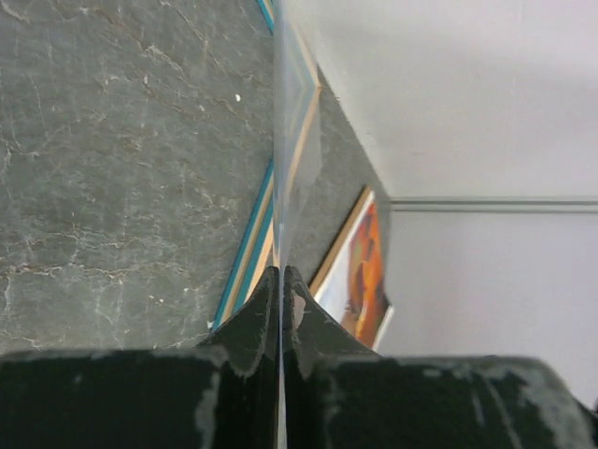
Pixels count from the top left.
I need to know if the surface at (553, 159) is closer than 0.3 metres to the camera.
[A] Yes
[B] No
B
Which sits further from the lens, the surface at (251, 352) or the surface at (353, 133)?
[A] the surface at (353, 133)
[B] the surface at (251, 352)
A
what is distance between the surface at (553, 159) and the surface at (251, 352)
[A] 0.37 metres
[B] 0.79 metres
B
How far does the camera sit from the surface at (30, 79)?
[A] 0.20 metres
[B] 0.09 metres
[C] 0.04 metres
A
